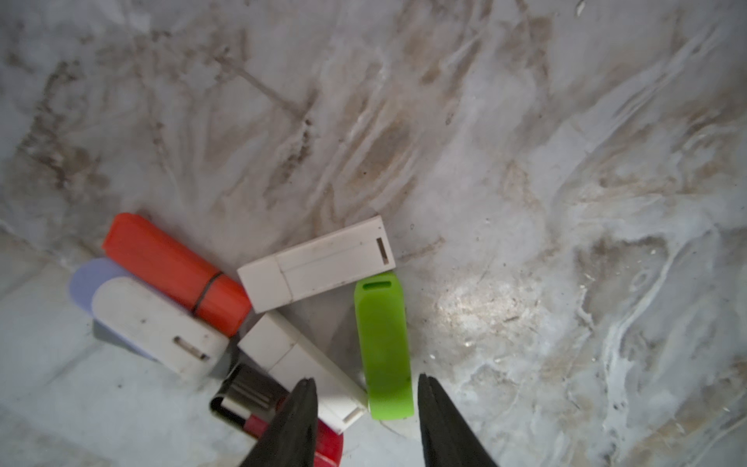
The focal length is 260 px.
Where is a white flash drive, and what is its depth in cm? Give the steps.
Location: (348, 255)
Opposite edges: (247, 292), (388, 241)
Size in pixels = sqrt((388 - 247)**2 + (292 - 241)**2) = 150 px
True size ~ 5.5 cm
Distance from the camera = focal length * true size / size in pixels = 260 * 5.5 / 150 = 9.5 cm
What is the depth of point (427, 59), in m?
0.085
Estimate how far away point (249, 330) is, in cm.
10.8
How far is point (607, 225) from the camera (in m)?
0.096
